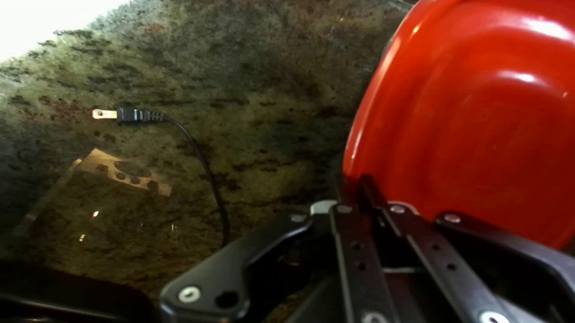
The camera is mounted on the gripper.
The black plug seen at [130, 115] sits 283 millimetres from the camera.
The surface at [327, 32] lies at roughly 299 millimetres from the camera.
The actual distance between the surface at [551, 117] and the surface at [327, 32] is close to 192 millimetres.
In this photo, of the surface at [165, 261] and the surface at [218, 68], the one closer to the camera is the surface at [218, 68].
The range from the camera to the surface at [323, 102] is 326 millimetres.
